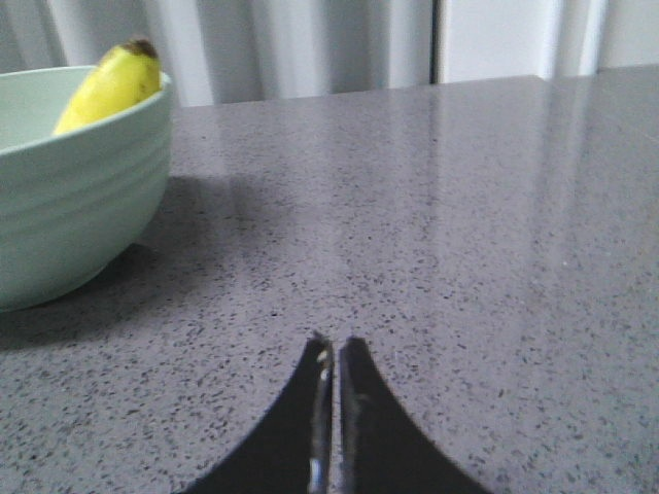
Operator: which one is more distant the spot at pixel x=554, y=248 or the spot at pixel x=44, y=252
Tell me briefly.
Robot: the spot at pixel x=554, y=248
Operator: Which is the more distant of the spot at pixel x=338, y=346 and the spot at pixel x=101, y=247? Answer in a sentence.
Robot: I think the spot at pixel x=101, y=247.
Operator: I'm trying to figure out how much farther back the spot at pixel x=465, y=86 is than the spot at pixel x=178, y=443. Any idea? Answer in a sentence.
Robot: That's about 411 millimeters.
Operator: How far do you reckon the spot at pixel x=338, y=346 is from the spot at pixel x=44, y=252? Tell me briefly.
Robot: Approximately 167 millimeters.
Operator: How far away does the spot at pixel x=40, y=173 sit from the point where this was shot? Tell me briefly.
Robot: Around 197 millimeters.
